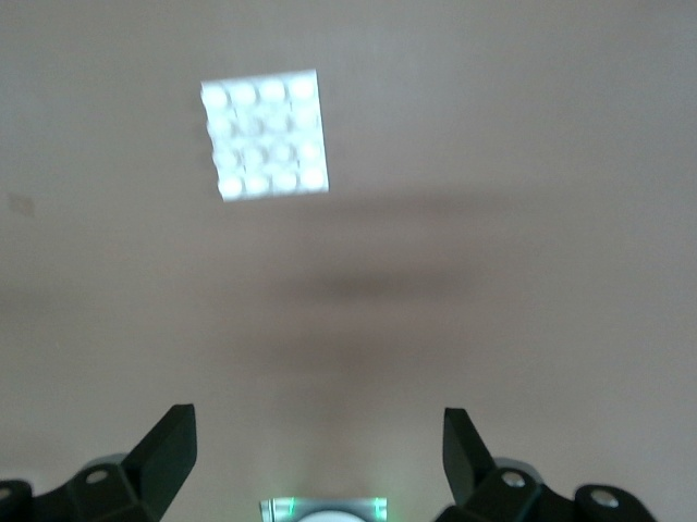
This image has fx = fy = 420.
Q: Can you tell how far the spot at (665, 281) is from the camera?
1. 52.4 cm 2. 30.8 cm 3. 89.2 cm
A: 1
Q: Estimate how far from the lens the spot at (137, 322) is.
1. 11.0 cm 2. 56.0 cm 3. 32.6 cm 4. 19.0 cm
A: 2
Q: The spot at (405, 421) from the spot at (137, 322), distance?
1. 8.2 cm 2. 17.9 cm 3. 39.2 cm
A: 3
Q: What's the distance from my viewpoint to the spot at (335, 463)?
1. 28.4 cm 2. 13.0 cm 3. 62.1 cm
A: 3
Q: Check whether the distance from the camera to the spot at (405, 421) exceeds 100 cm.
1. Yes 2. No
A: 2
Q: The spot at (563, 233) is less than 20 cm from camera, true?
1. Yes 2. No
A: 2
